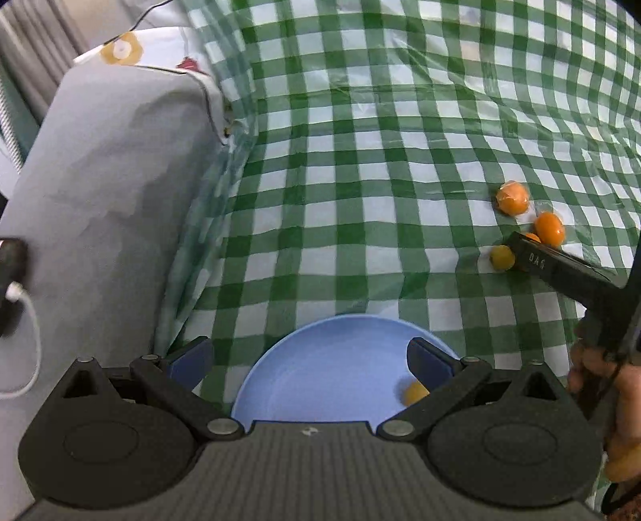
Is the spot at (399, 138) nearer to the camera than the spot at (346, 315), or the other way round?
The spot at (346, 315).

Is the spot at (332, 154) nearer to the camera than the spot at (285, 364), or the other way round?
The spot at (285, 364).

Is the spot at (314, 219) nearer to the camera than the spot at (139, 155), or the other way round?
The spot at (139, 155).

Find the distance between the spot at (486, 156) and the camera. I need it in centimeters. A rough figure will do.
31 cm.

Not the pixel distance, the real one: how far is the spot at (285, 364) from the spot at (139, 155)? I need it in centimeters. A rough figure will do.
23 cm.

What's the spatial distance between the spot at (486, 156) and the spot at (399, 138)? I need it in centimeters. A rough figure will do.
12 cm.

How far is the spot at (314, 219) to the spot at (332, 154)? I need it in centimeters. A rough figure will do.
10 cm.

